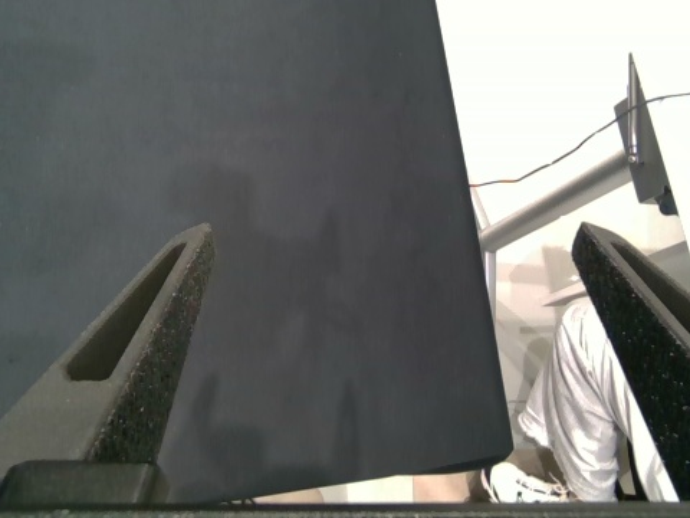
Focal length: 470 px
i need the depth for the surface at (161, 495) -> Around 66 mm
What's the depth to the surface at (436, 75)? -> Around 476 mm
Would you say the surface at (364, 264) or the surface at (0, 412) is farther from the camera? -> The surface at (364, 264)
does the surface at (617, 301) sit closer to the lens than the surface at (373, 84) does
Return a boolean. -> True
